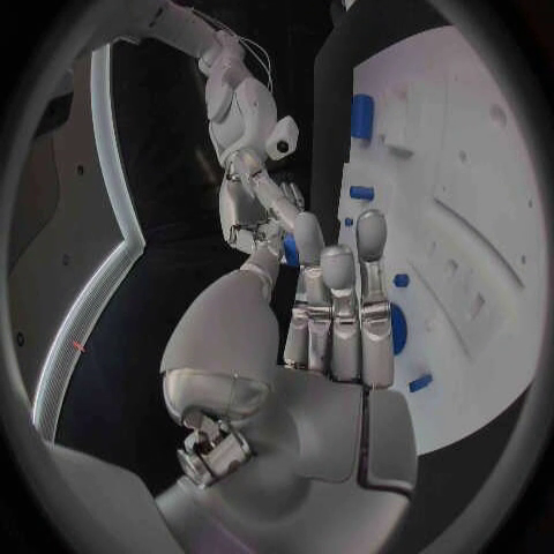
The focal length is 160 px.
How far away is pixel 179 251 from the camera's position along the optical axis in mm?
1330

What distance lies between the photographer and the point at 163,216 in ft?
4.245

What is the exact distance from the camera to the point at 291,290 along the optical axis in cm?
101.1

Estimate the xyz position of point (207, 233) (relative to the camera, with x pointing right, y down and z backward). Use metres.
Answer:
(-0.753, -0.360, -1.499)

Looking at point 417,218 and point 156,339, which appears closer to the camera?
point 417,218

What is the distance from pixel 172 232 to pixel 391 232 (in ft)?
5.992

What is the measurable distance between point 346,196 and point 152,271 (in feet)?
5.004

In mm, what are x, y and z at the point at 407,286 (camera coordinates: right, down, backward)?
(160, 10, -155)

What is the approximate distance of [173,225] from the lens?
1.406 metres

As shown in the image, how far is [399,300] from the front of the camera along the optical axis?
171mm

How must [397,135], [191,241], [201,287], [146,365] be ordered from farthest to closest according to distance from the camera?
[191,241]
[201,287]
[146,365]
[397,135]

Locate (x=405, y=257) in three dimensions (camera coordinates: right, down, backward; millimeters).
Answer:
(158, -19, -157)

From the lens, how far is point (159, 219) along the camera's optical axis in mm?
1319

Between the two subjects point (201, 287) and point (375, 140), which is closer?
point (375, 140)

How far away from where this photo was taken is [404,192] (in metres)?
0.146

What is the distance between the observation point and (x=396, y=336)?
0.159 metres

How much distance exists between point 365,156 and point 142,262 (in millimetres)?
1824

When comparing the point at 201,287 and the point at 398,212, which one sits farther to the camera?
the point at 201,287

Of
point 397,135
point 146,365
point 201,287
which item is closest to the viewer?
point 397,135

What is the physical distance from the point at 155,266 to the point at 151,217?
469mm

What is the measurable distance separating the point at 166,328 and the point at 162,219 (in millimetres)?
1053

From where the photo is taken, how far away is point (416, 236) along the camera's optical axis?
13.5 centimetres

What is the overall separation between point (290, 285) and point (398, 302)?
88.2 cm
